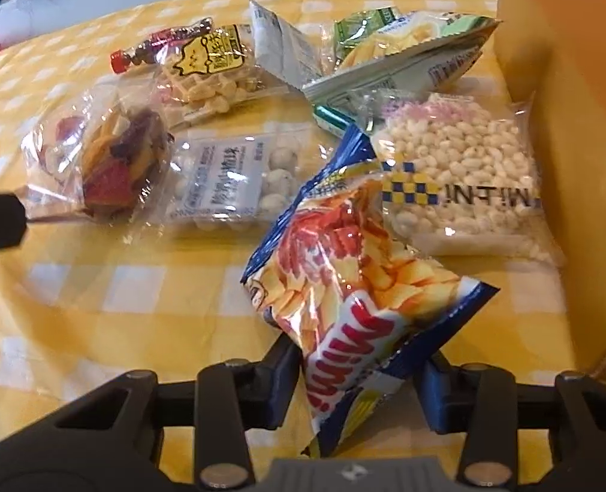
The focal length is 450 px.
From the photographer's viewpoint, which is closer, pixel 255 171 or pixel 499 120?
pixel 499 120

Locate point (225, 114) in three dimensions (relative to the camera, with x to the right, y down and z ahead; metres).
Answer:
(-0.054, -0.089, 0.296)

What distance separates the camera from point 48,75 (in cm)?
42.2

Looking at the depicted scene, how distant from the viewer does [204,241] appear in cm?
22.3

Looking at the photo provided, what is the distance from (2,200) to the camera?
12.2cm

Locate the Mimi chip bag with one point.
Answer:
(359, 291)

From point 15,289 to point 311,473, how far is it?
238mm

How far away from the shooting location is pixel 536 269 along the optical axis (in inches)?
7.13

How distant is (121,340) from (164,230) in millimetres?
64

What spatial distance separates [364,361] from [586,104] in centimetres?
13.1

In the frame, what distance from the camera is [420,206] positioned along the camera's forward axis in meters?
0.176

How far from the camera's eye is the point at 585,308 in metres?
0.146

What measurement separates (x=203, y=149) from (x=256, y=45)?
0.085m

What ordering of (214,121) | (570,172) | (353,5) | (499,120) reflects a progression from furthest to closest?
(353,5), (214,121), (499,120), (570,172)

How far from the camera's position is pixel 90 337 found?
198 mm

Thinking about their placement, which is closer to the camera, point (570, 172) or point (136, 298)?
point (570, 172)

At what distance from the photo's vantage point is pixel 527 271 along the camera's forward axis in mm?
181

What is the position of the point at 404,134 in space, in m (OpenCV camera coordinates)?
(0.044, -0.049, 0.192)
